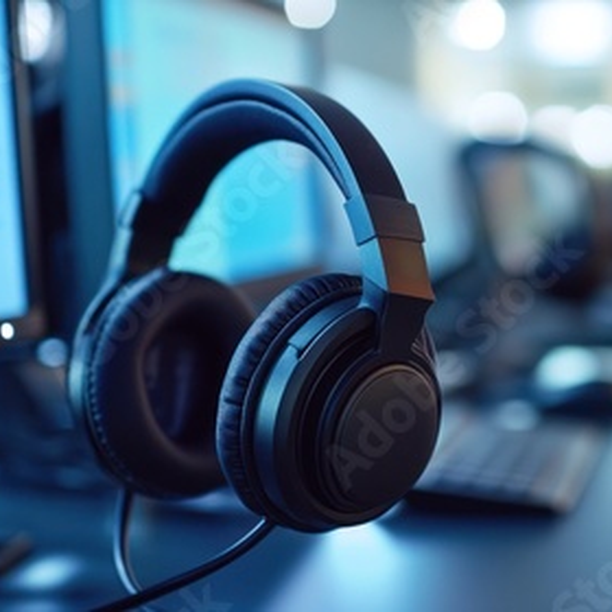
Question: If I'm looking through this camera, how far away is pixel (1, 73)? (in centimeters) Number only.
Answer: 84

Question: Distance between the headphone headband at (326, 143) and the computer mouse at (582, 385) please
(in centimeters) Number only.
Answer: 52

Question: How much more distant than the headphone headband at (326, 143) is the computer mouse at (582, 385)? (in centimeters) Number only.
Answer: 47

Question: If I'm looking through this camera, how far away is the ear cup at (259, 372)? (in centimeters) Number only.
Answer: 68

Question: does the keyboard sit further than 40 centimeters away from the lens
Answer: yes

